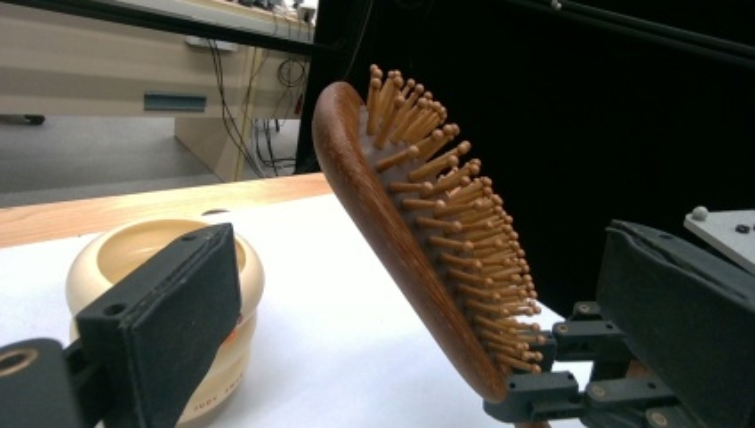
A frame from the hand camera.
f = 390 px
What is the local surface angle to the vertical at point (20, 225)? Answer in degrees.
82 deg
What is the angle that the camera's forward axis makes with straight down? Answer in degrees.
64 deg
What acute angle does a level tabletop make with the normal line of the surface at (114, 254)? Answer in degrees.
46 deg
